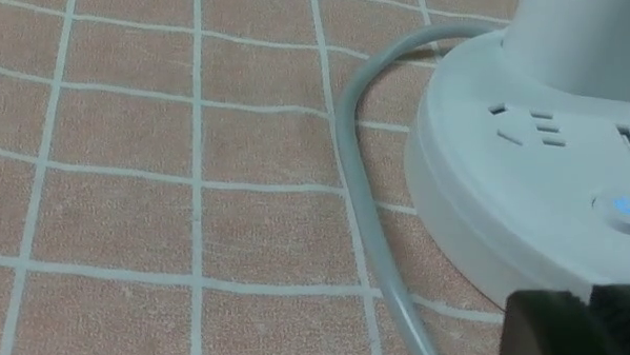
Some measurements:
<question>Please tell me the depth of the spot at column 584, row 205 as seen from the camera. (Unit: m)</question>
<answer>0.284 metres</answer>
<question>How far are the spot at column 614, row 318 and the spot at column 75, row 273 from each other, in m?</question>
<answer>0.182 metres</answer>
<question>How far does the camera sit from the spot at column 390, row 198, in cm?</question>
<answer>31.5 centimetres</answer>
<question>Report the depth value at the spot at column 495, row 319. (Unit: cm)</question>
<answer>29.1 centimetres</answer>
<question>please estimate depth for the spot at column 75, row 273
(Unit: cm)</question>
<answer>26.3 centimetres</answer>
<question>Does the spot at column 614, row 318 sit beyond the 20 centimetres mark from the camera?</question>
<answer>no</answer>
